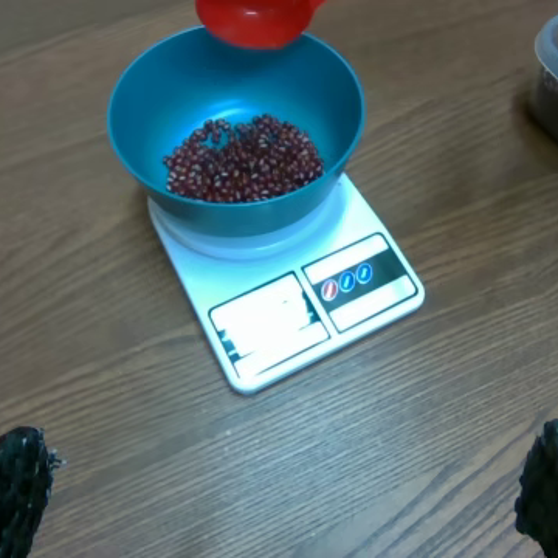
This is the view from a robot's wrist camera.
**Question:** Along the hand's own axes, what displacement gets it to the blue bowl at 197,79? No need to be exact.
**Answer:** The gripper should go 0.07 m left, 0.04 m up and 0.34 m forward.

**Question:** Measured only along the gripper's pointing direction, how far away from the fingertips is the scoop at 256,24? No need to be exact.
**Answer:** Close to 0.25 m.

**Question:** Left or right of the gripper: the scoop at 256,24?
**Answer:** That's left.

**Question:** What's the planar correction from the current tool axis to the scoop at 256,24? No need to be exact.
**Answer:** The in-plane displacement from the gripper axis to the scoop at 256,24 amounts to 0.02 m left and 0.08 m up.

